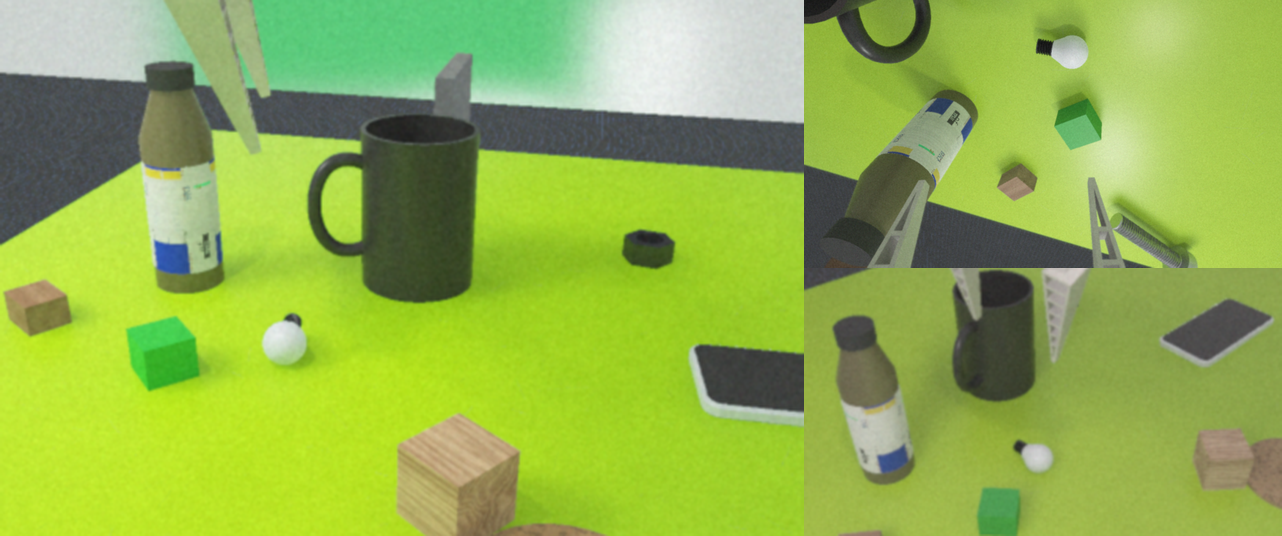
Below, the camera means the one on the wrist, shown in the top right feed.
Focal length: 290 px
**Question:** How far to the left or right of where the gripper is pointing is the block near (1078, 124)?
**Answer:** 4.0 cm right

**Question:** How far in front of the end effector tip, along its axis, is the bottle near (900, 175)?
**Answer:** 3.6 cm

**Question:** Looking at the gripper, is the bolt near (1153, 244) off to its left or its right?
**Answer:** right

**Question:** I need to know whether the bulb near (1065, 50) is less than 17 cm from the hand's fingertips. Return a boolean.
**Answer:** true

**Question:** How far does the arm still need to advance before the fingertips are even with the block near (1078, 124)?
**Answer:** 9.1 cm

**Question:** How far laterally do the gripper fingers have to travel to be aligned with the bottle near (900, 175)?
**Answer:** 8.1 cm left

